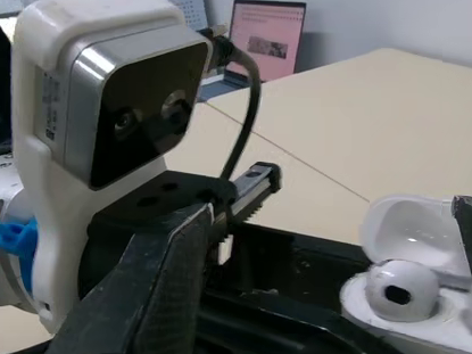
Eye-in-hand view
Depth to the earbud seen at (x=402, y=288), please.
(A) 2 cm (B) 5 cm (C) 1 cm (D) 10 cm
D
